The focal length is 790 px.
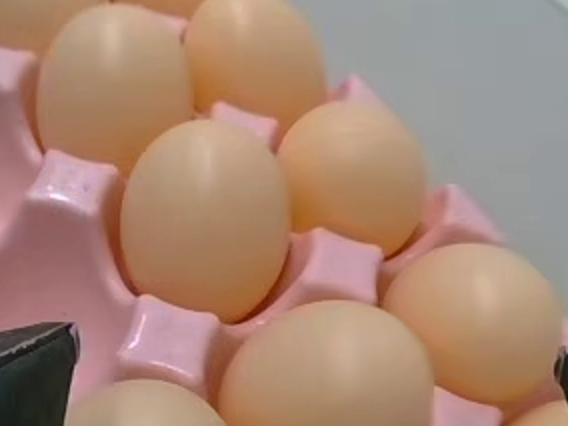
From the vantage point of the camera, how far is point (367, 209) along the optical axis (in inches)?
7.31

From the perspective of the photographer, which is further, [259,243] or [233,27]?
[233,27]

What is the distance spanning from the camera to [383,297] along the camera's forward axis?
0.184m

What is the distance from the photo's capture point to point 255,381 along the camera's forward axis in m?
0.151

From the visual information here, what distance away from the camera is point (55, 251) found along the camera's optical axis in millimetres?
175

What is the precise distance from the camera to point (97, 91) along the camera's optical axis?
0.619 ft

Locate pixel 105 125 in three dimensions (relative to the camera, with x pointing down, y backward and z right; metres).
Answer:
(-0.020, -0.188, -0.042)

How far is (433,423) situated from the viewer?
157 mm

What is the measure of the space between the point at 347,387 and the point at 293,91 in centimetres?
9.4

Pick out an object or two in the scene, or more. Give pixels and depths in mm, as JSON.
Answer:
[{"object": "carton", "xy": [71, 263], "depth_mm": 175}]

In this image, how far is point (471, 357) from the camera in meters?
0.163

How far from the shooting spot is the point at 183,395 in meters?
0.137

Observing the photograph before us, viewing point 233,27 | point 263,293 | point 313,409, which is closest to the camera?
point 313,409

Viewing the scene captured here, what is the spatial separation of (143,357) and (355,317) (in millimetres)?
42

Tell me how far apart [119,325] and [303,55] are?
0.092m

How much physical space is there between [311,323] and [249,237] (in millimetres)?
26

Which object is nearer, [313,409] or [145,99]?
[313,409]

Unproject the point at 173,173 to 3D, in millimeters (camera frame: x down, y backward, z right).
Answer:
(-8, -171, -24)
